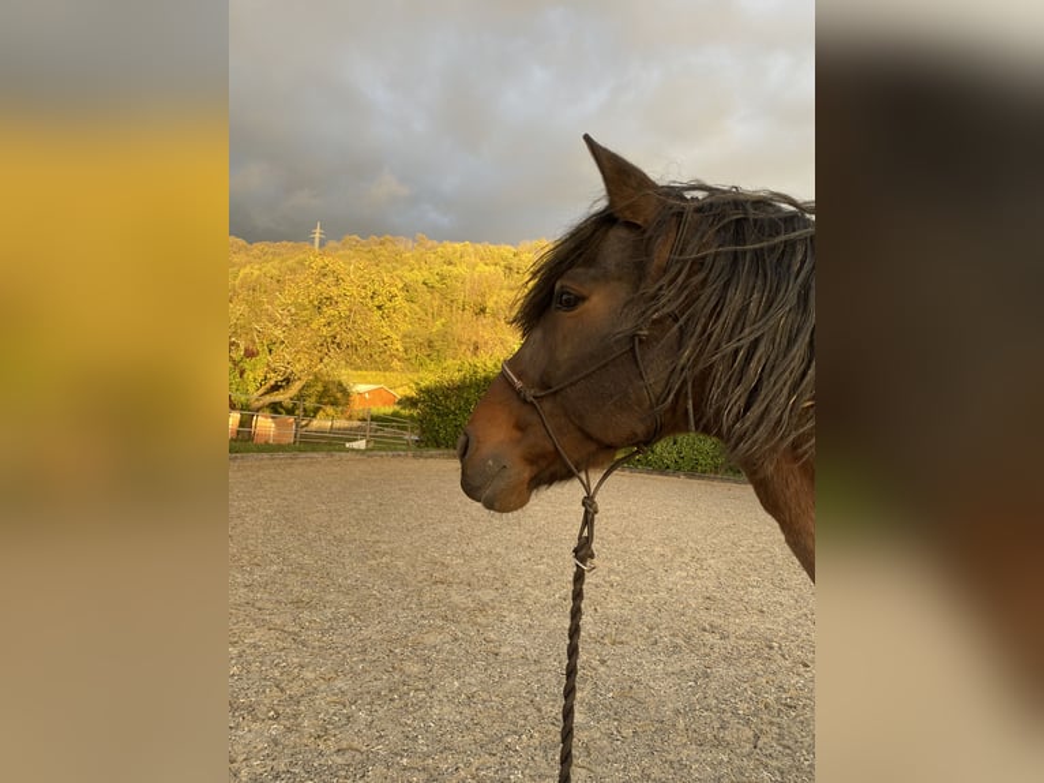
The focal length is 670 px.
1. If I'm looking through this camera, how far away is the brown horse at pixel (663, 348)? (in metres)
Relative to the camera, the brown horse at pixel (663, 348) sits at a depth of 1.23 m.
